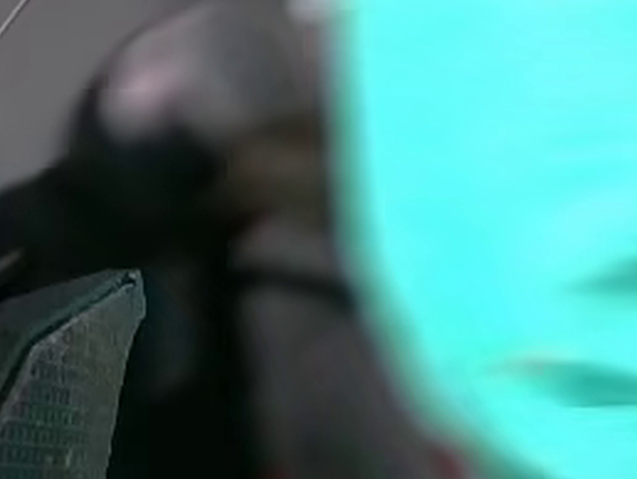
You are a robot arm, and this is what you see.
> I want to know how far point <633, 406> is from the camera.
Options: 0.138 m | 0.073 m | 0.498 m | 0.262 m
0.138 m
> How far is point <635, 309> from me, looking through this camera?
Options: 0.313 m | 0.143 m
0.143 m
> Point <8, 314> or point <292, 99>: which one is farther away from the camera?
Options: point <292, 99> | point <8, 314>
point <292, 99>
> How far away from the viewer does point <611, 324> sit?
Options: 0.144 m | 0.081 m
0.144 m
